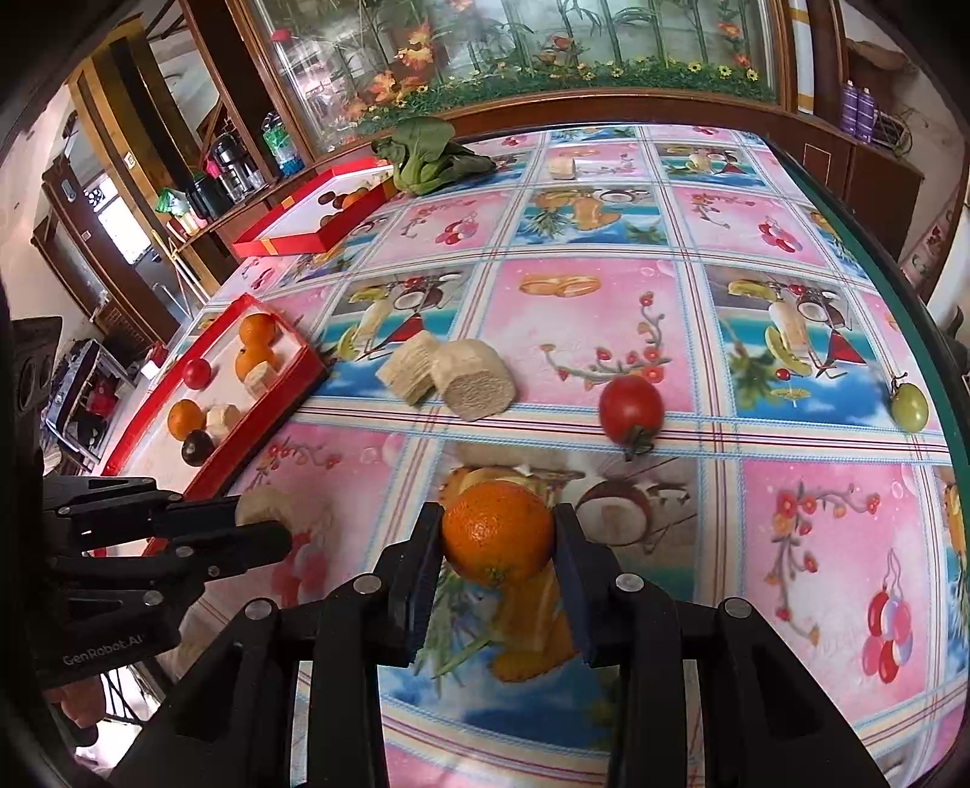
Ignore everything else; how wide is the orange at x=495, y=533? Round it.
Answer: Just about 3 cm.
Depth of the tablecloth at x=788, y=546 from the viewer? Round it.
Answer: Close to 11 cm.
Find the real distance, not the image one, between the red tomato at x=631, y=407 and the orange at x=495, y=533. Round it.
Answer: Roughly 8 cm.
